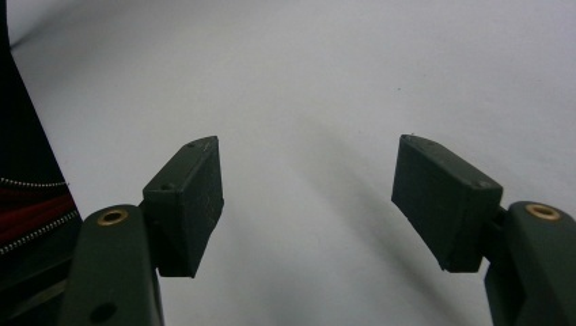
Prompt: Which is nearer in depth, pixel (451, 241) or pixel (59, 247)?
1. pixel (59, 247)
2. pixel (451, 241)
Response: 2.

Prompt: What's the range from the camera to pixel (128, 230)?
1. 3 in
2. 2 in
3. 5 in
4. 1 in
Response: 1.

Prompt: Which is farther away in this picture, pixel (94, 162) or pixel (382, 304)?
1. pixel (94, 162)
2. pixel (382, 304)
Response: 1.

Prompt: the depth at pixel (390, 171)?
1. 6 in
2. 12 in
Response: 1.

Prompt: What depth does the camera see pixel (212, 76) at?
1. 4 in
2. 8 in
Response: 2.

